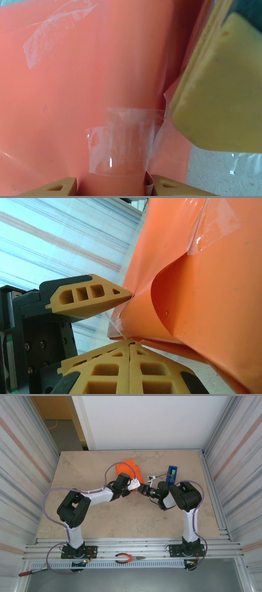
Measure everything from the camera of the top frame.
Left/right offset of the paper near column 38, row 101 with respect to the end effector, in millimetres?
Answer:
41 mm to the left
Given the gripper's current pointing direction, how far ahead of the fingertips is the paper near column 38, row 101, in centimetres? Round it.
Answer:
about 4 cm
